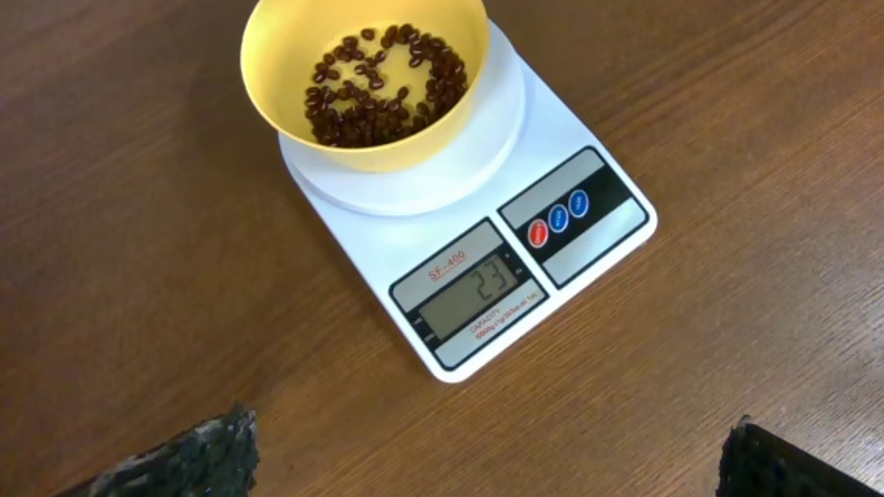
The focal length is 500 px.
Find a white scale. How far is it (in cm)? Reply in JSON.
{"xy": [480, 234], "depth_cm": 27.6}
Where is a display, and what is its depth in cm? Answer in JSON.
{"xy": [486, 282], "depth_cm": 27.1}
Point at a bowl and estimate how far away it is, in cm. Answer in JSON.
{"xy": [301, 22], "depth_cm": 26.5}
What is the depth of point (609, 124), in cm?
31.7
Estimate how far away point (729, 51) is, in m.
0.331
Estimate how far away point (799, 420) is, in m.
0.264
